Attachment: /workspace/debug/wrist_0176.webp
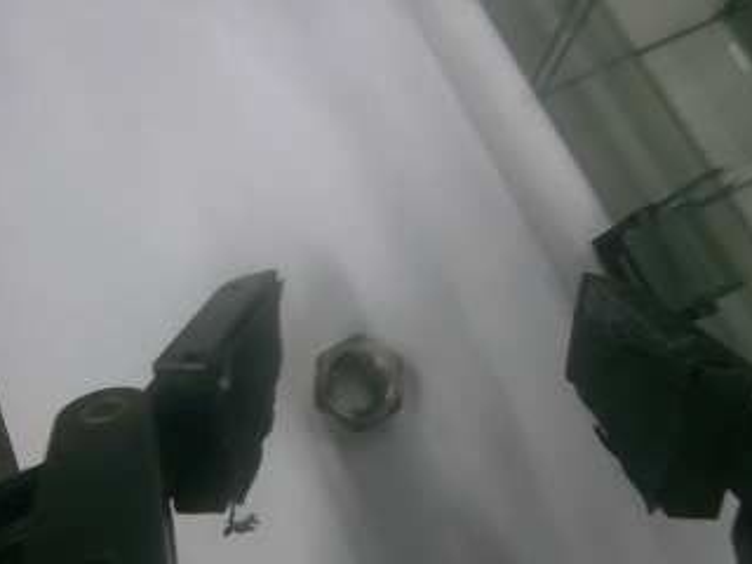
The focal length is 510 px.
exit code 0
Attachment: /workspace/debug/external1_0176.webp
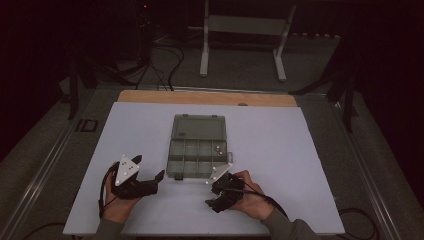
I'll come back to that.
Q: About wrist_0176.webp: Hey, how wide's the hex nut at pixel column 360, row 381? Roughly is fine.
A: About 2 centimeters
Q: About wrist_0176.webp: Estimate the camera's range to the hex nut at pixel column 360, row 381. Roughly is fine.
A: About 13 centimeters
